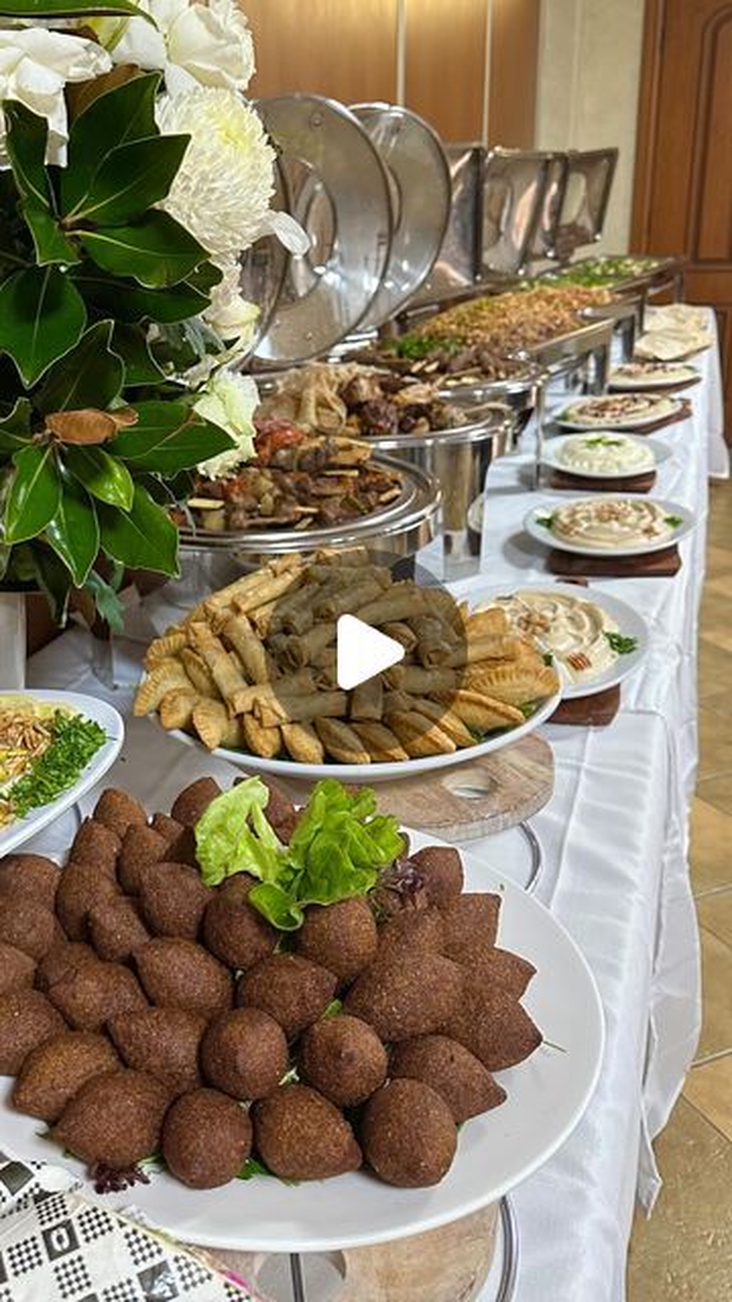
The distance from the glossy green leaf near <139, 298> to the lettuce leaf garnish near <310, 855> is 15.5 inches.
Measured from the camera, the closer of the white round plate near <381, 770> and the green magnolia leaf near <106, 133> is the green magnolia leaf.
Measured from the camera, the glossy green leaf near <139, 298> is 45.5 inches away.
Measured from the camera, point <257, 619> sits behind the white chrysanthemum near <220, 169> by 16.4 inches.
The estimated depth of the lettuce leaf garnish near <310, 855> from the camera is 41.6 inches.
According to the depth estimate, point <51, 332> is 42.9 inches from the camera.
